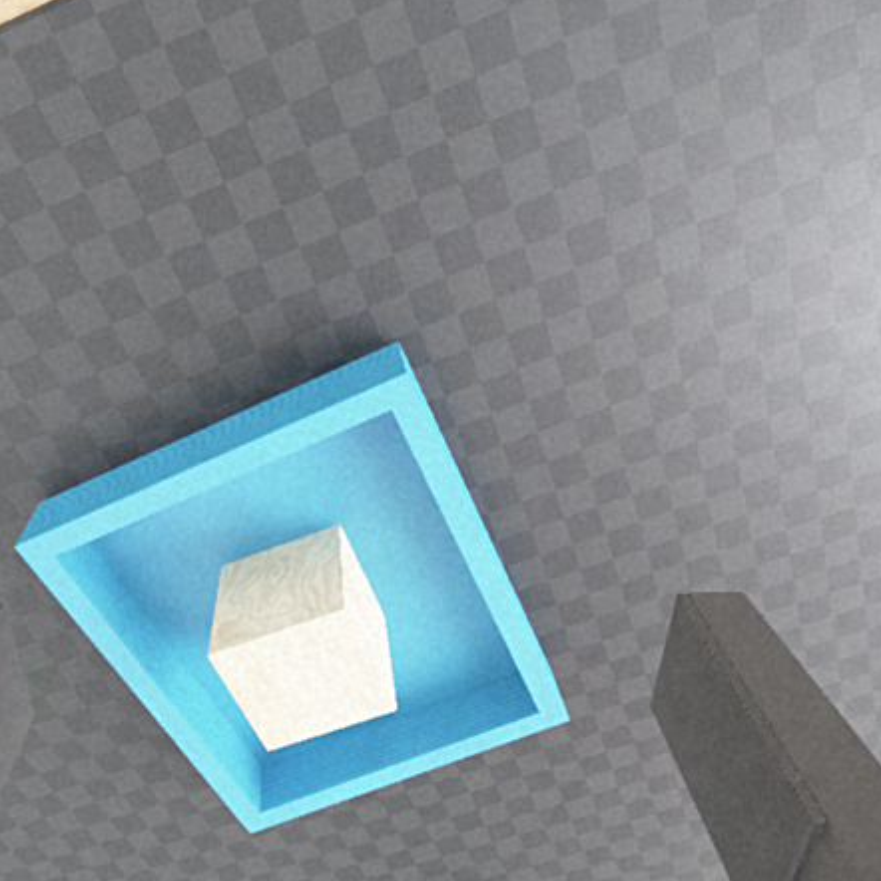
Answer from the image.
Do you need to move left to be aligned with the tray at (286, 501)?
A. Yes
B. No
A.

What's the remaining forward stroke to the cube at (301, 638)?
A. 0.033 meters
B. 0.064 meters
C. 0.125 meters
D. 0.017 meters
B.

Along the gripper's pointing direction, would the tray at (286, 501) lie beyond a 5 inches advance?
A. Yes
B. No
B.

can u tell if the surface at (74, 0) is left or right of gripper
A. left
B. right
A.

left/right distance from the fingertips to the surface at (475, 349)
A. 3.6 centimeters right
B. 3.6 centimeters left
A.

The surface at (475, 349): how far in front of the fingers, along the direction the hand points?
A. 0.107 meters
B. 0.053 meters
A.

